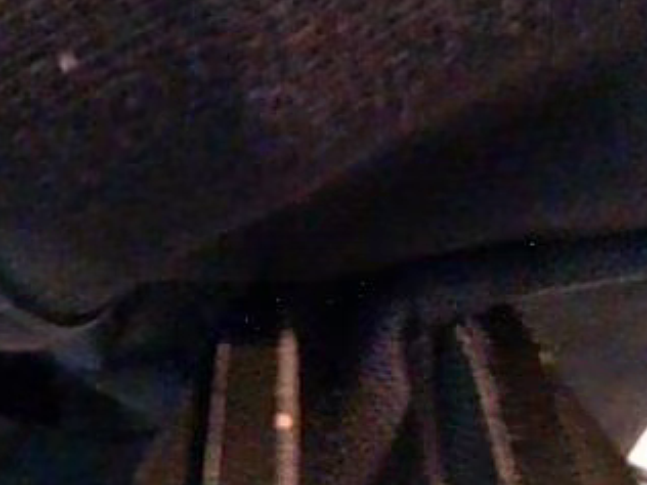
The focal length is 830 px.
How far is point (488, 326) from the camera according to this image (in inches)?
3.28

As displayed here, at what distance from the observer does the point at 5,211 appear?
2.46 inches

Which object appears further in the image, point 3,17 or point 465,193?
point 465,193

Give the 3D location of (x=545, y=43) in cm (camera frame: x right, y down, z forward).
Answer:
(1.7, -1.5, 6.4)

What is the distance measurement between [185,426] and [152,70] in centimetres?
3.1

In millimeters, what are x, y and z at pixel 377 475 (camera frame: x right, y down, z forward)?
(6, 24, 90)

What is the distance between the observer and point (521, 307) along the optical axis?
86 mm

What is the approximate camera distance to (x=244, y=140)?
62 millimetres

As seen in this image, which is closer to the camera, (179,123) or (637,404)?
(179,123)

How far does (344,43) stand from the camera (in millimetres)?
60

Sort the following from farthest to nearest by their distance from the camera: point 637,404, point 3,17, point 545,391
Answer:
point 637,404
point 545,391
point 3,17

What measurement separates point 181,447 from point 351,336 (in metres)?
0.022

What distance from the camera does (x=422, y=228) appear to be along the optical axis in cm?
8.4

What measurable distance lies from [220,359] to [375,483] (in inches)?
1.06

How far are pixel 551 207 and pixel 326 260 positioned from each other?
0.023 m

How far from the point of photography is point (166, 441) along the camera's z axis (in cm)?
7.2

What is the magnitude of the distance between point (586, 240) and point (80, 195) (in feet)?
0.159

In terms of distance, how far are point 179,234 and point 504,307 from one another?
0.033m

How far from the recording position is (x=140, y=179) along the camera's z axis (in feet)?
0.210

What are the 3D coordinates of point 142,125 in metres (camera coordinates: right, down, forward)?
(-0.013, -0.009, 0.060)

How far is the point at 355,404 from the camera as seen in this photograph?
87 millimetres

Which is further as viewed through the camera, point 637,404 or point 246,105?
point 637,404

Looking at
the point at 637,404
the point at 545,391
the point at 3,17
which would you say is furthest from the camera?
the point at 637,404
